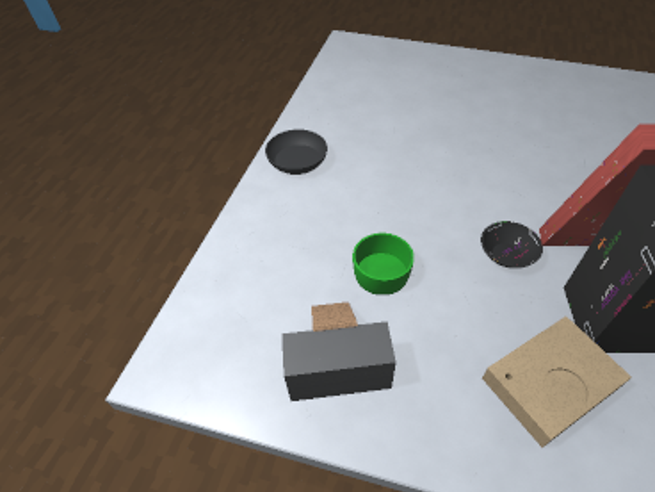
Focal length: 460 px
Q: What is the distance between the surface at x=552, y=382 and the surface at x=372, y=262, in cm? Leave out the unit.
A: 27.2
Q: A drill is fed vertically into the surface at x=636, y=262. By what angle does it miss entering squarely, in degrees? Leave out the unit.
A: 90
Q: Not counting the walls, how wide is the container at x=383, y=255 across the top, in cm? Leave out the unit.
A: 7.4
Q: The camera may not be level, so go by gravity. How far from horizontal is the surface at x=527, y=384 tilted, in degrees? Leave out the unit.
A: 0
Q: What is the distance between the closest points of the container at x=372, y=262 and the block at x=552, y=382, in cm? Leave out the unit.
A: 15.2
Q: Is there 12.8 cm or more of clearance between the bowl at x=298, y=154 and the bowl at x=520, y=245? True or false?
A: True
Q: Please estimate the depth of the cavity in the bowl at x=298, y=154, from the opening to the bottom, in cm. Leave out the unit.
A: 2.1
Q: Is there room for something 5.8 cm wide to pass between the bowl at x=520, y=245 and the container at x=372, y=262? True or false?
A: True
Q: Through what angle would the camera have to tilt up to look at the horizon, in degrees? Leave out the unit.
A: 49
